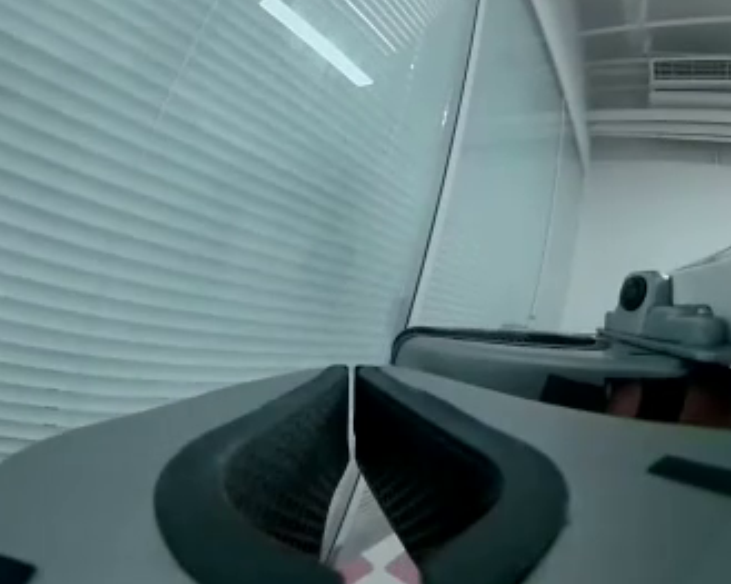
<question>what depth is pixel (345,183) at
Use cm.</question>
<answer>48.1 centimetres.</answer>
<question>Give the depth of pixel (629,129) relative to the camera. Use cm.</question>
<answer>203.8 centimetres.</answer>
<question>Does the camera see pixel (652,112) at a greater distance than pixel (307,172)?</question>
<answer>Yep.</answer>
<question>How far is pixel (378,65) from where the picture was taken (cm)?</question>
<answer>45.9 centimetres.</answer>
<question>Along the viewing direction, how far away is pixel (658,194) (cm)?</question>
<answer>213.8 centimetres.</answer>
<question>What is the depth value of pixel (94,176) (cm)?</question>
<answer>24.2 centimetres.</answer>
